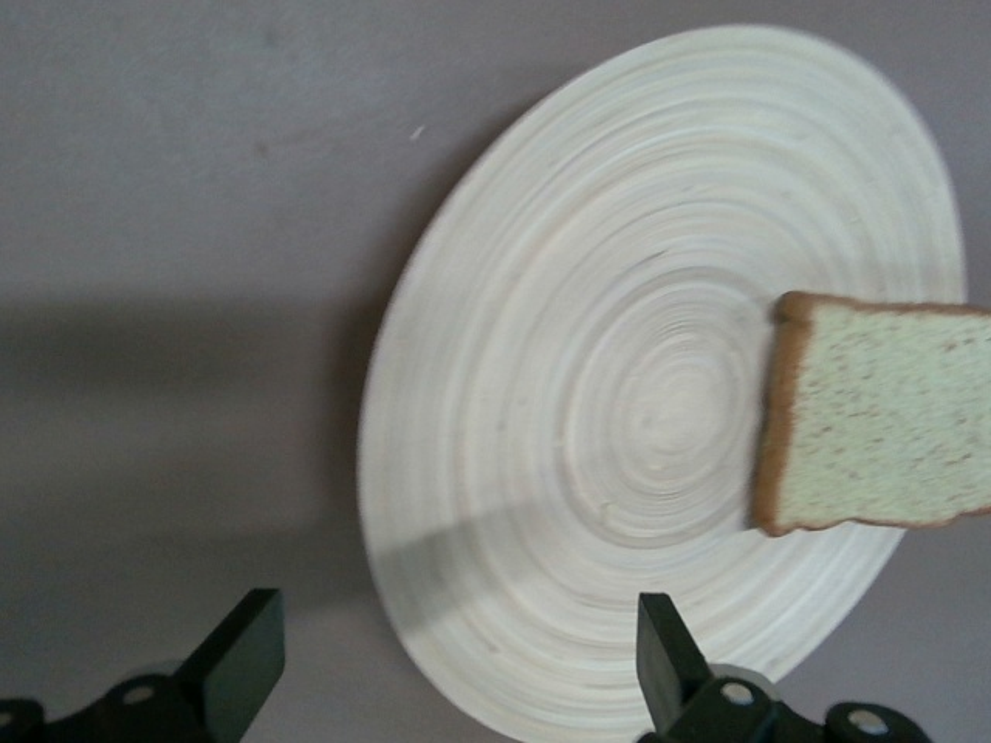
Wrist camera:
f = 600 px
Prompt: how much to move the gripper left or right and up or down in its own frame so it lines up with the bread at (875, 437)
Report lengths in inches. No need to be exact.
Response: The sideways and vertical offset from the gripper's axis to the bread at (875, 437) is 7 inches to the right and 1 inch up.

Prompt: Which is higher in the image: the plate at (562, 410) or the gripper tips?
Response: The plate at (562, 410) is higher in the image.

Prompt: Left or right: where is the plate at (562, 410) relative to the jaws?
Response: With respect to the fingers, the plate at (562, 410) is located on the right.

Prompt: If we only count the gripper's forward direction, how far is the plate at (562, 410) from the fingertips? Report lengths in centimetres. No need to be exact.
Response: Depth-wise, along the approach, the plate at (562, 410) lies in front of the fingers by 8 centimetres.

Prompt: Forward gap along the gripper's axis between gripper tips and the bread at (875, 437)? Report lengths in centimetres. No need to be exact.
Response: Measured along the approach axis, the fingertips are short of the bread at (875, 437) by 12 centimetres.

